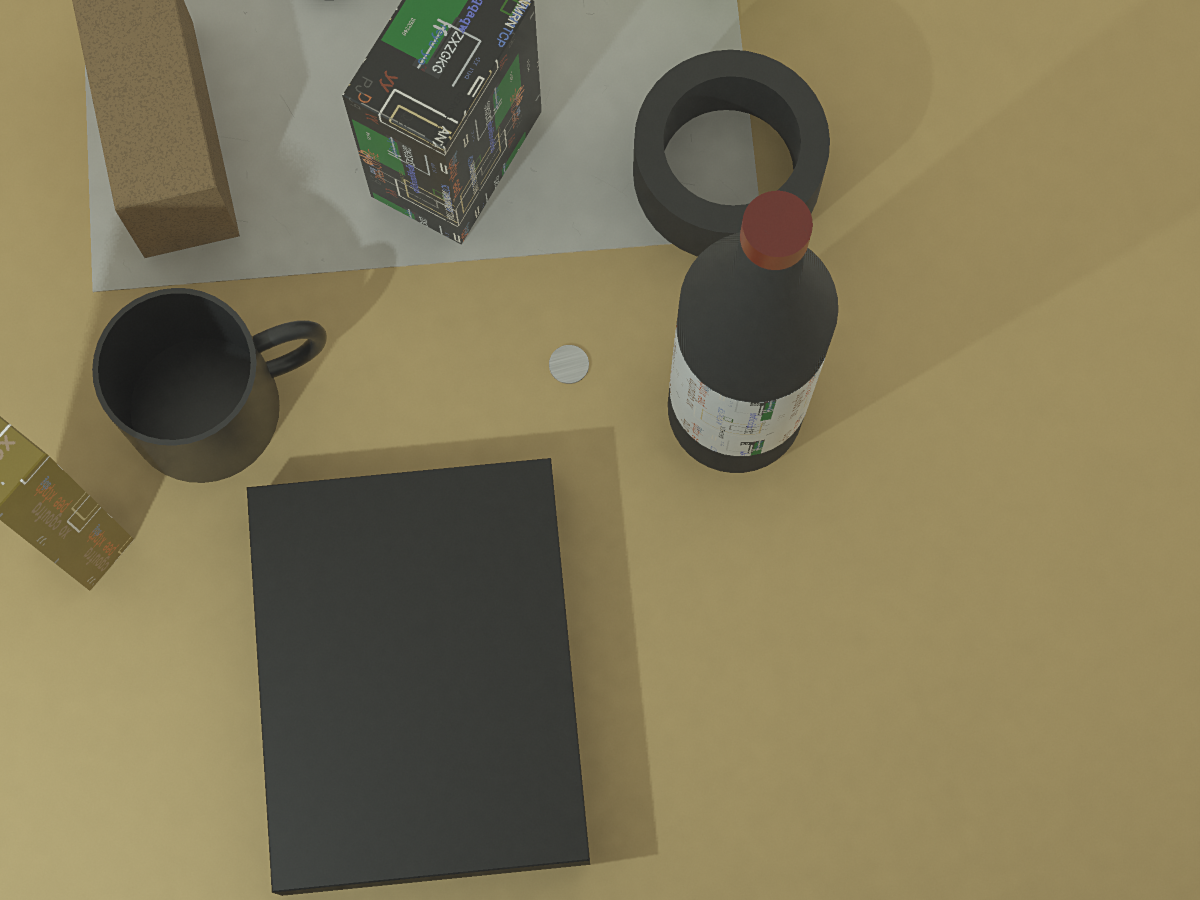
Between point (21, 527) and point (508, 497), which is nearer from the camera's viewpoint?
point (21, 527)

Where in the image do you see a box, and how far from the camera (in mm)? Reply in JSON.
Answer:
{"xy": [445, 106], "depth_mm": 1114}

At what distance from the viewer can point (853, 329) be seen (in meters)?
1.241

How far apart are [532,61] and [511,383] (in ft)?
0.586

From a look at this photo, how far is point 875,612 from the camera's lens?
1202 millimetres

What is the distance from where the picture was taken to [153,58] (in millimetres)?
1192

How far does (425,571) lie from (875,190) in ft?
1.120

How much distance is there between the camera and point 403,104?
43.85 inches

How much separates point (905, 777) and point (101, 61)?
0.580 meters

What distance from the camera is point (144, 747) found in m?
1.184

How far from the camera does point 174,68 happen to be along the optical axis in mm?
1191

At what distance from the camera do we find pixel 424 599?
116.4cm

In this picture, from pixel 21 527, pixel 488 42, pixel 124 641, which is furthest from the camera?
pixel 124 641

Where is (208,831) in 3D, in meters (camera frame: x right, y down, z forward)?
(-0.209, 0.203, 1.174)

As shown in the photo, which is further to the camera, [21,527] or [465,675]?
[465,675]

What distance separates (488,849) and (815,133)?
16.83 inches

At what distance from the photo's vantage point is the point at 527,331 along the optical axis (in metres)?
1.240

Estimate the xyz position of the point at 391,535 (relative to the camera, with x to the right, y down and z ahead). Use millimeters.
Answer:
(-111, 46, 1172)
